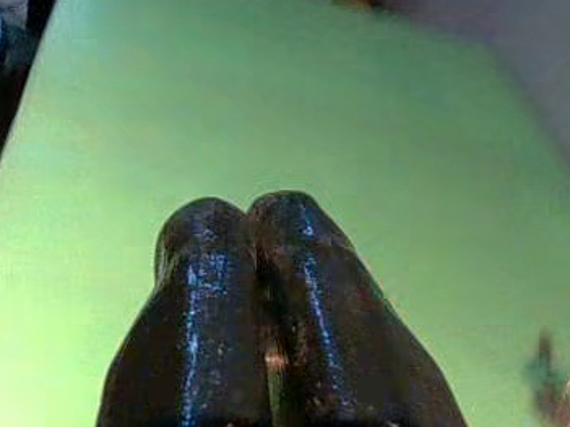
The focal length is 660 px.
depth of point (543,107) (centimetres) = 64
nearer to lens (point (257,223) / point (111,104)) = point (257,223)
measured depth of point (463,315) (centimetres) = 39
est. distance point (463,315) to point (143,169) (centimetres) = 20
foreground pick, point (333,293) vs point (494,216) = point (333,293)
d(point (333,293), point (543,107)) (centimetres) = 62
